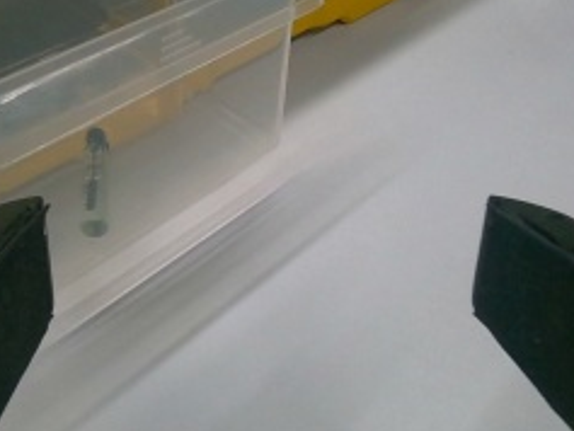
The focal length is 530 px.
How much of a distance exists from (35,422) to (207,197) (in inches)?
4.31

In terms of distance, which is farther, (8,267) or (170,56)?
(170,56)

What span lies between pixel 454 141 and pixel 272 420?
16.2 cm

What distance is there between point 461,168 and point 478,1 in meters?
0.172

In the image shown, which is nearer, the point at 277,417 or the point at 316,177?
the point at 277,417

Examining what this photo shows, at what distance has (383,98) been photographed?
28.5 centimetres

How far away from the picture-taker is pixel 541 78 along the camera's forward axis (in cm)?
30.6

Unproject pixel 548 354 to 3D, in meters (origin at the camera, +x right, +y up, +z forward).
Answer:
(0.039, -0.021, 0.087)

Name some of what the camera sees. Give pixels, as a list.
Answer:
- small screw (95, 180)

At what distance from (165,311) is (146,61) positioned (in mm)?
96

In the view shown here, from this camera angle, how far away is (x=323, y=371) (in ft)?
0.588

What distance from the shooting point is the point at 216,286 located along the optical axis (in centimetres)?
19.8

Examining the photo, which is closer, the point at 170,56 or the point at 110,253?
the point at 170,56

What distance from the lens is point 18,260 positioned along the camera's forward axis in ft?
0.254

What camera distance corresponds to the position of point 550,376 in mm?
87

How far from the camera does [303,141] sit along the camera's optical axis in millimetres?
257

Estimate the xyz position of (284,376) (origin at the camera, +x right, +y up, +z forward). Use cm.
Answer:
(-0.2, -5.3, 17.7)

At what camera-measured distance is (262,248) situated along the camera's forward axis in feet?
0.695
